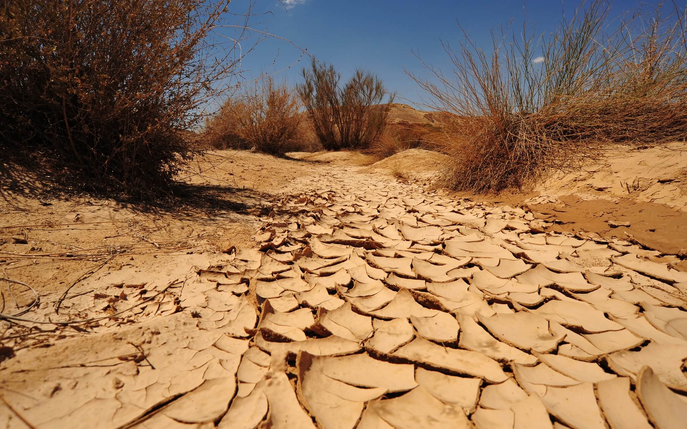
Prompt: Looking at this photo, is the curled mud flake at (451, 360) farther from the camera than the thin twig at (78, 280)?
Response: no

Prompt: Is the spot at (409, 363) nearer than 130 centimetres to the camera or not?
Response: yes

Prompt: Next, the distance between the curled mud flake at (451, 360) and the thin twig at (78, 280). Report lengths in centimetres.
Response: That's roughly 64.5 centimetres.

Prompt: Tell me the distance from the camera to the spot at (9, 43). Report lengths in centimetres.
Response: Somewhere near 97.9 centimetres.

